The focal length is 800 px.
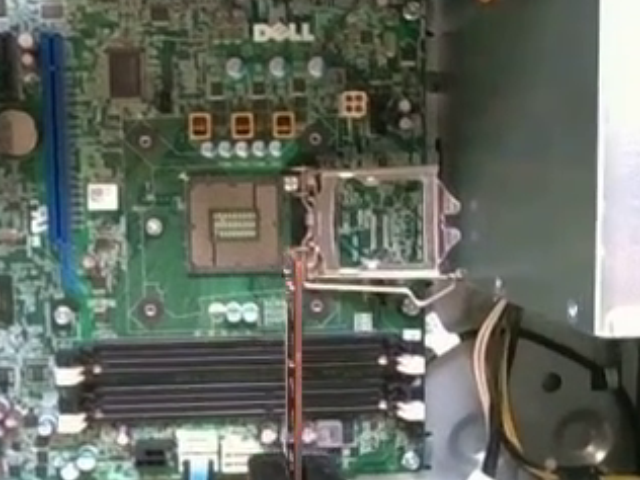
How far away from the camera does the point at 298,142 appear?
0.359 metres

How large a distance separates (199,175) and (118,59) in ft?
0.200

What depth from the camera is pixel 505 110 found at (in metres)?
0.296

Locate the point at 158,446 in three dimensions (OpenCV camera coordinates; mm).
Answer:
(-73, 93, 353)

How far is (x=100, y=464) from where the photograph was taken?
35.7cm

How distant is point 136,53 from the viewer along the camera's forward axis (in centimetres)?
34.4

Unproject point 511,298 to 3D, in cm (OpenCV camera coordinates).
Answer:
(6.8, 2.1, 29.4)

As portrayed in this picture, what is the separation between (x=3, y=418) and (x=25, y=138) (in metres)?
0.124

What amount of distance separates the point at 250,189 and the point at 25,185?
9.9 cm

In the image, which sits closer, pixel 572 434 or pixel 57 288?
pixel 57 288

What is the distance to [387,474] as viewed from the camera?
1.262 ft

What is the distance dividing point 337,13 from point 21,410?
0.228 meters

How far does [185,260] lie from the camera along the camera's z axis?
1.162 ft

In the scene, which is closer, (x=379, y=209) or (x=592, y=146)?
(x=592, y=146)

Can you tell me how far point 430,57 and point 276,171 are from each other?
0.088m

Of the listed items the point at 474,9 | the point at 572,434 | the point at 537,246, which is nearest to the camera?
the point at 537,246

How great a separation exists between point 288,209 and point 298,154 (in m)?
0.025

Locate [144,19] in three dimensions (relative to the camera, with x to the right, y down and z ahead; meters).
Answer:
(-0.077, -0.096, 0.346)

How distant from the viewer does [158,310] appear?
1.167ft

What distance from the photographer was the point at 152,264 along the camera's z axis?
354 mm

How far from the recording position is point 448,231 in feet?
1.123

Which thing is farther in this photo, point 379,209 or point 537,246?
point 379,209

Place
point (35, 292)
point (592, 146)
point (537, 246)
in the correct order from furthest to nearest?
point (35, 292)
point (537, 246)
point (592, 146)
